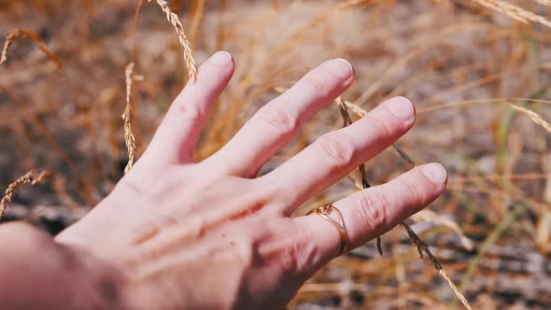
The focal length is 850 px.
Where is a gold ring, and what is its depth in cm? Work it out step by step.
Location: (335, 223)
Endpoints: (322, 204), (348, 249)
Apparent size = sqrt((348 - 322)**2 + (249 - 204)**2) = 52 px
Real size ~ 2.0 cm
Distance = focal length * real size / apparent size = 850 * 2.0 / 52 = 32.7 cm
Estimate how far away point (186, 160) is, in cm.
33.2
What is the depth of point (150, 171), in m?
0.321
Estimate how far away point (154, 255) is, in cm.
30.0
